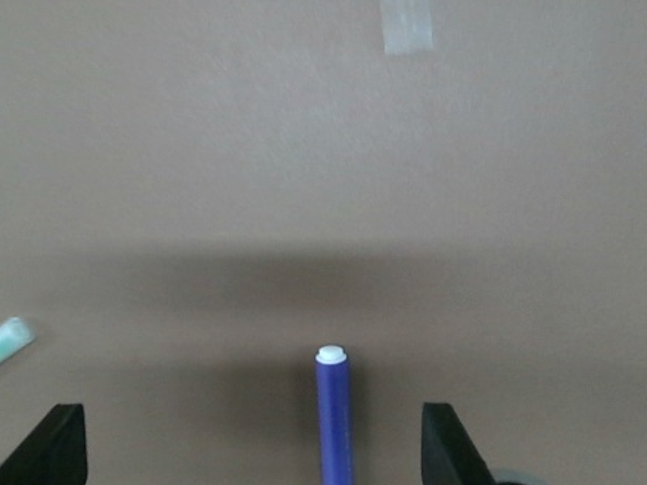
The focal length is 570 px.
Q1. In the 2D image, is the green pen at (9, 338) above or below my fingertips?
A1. In the 2D image, the green pen at (9, 338) is above the fingertips.

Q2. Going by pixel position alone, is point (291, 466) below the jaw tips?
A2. Yes.

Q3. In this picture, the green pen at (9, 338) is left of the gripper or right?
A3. Pretty sure it's left.

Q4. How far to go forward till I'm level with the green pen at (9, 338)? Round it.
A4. Roughly 5 in.

